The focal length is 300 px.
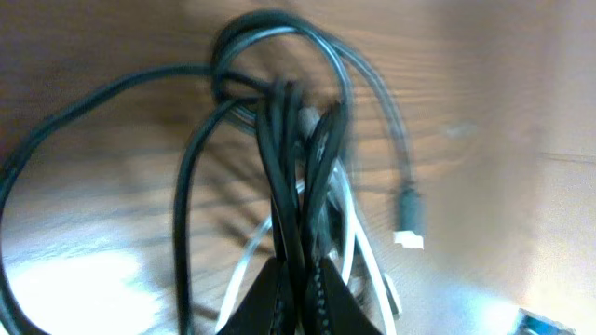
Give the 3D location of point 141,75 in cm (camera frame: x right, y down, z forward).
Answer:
(-6.4, -3.7, 12.1)

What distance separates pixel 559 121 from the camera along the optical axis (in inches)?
26.11

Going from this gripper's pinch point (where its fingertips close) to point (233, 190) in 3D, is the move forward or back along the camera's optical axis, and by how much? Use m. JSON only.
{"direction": "forward", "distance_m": 0.060}

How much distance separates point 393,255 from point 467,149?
0.601ft

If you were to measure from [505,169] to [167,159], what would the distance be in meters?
0.531

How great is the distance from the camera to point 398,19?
236 mm

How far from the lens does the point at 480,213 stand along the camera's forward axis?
1.421ft

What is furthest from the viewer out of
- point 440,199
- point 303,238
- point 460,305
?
point 460,305

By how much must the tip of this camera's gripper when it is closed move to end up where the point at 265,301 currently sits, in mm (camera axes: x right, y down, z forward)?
(-7, -4, -29)

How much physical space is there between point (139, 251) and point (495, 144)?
18.82 inches

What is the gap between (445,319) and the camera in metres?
0.391

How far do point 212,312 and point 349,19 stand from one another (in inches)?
7.66

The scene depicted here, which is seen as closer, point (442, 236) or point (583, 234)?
point (442, 236)

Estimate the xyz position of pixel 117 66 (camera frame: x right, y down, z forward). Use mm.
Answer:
(-70, -39, 115)

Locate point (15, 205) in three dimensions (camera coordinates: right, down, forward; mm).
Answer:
(-96, 12, 100)

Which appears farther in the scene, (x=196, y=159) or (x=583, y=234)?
(x=583, y=234)

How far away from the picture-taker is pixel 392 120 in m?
0.247

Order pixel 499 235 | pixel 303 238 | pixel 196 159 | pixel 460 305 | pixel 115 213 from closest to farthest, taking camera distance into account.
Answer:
pixel 303 238
pixel 115 213
pixel 196 159
pixel 460 305
pixel 499 235

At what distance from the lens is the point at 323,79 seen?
189 millimetres

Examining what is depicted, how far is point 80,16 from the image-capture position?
0.347 feet

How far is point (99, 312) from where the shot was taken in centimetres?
12.1

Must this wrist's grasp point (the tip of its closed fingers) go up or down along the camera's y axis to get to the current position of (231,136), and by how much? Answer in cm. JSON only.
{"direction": "up", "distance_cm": 5.0}

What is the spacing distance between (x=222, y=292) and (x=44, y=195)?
92 mm

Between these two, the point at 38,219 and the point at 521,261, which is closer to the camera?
the point at 38,219

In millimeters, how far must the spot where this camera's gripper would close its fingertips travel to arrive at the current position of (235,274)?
79

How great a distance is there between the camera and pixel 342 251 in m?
0.190

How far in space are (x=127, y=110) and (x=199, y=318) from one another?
0.348 feet
